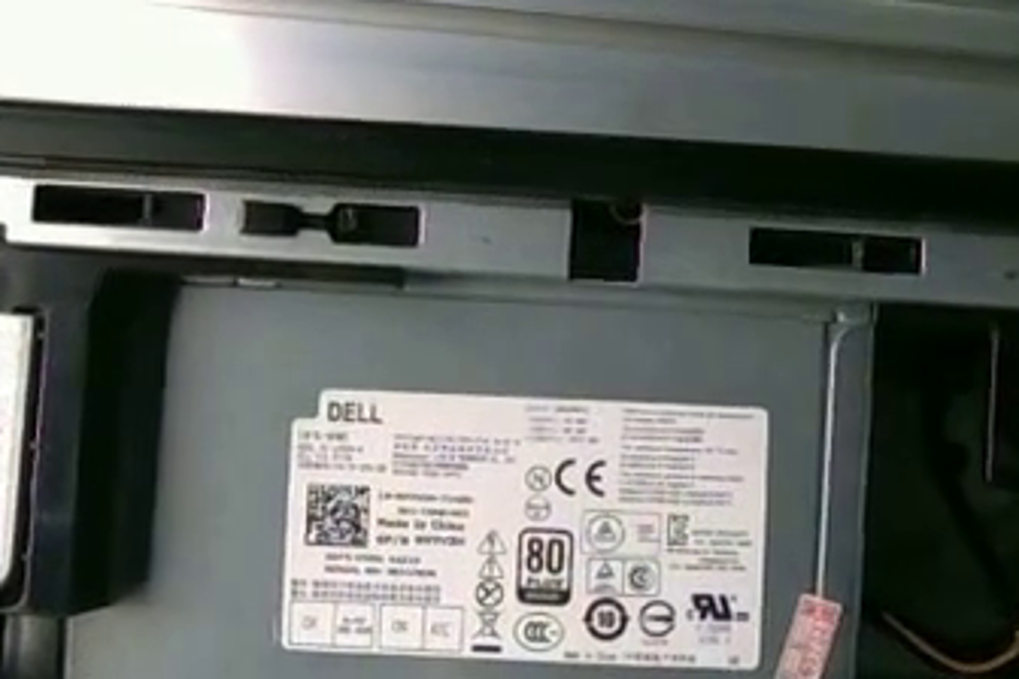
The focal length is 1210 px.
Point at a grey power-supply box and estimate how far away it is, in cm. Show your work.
Position in the image: (501, 531)
Edge pixels: (159, 507), (856, 546)
Size in pixels = √((856 - 159)² + (546 - 507)²) = 698 px
True size ≈ 11.3 cm
Depth = focal length × true size / size in pixels = 1210 × 11.3 / 698 = 19.6 cm
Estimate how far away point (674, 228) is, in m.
0.186
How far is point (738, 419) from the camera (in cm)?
19.6
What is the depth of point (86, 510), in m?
0.187
